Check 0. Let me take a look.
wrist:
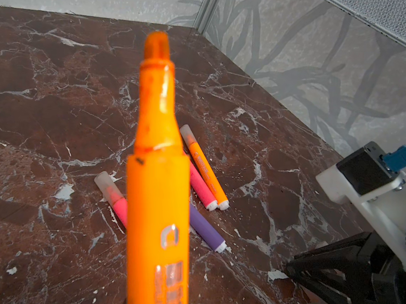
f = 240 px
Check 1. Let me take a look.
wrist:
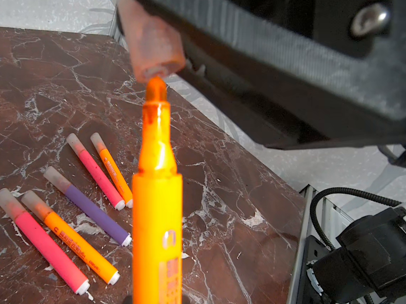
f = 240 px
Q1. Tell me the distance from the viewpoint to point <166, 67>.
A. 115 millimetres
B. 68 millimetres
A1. B

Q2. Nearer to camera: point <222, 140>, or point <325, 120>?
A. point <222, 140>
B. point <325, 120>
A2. B

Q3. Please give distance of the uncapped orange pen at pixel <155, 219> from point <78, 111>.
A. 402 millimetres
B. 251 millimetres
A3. A

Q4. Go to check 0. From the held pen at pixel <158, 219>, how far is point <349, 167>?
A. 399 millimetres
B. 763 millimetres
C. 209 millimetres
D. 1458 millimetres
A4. C

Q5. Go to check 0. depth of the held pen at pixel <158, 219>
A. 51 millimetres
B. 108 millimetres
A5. A

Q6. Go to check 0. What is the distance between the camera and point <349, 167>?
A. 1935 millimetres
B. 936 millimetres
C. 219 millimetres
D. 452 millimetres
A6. C

